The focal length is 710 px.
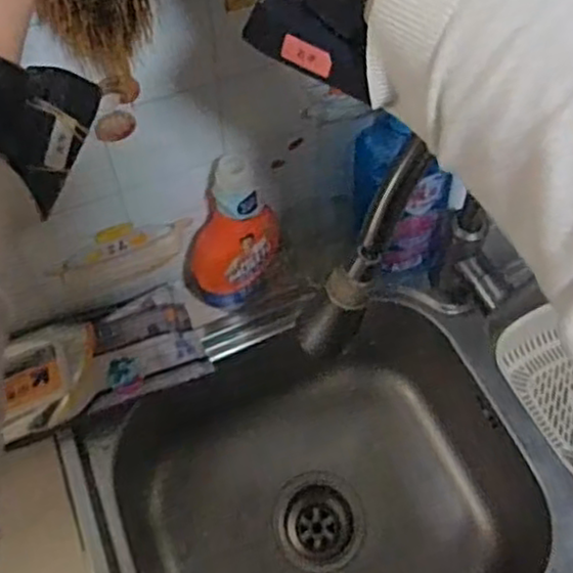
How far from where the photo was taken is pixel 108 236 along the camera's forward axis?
67.7cm

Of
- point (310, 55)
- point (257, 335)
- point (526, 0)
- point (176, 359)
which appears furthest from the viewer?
point (257, 335)

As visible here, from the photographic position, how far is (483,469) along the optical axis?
83.3cm

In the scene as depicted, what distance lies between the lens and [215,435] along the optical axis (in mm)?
914

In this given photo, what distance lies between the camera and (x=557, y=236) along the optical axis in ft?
0.872

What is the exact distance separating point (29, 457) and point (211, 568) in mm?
262

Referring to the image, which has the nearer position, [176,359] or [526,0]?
[526,0]

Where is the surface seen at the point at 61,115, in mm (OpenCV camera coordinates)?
(-97, -75, 300)

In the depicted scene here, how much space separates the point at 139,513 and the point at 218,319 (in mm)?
237

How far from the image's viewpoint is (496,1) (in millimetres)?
233

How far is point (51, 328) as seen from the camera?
0.737 metres

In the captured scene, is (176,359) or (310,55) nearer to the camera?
(310,55)

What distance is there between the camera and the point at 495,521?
0.828 metres

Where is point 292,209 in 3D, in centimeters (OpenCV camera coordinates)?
(0.7, -8.6, 74.9)

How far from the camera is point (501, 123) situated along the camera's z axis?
0.827 ft

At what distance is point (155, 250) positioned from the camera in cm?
71.9

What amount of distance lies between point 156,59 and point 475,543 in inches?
25.65

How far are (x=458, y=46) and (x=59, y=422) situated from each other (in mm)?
567

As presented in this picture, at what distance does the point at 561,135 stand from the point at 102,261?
0.537 metres

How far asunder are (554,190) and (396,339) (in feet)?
2.228

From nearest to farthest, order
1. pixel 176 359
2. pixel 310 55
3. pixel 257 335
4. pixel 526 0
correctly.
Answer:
pixel 526 0 < pixel 310 55 < pixel 176 359 < pixel 257 335

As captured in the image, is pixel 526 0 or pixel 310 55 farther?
pixel 310 55

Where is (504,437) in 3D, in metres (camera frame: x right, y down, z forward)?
(0.227, 0.150, 0.757)
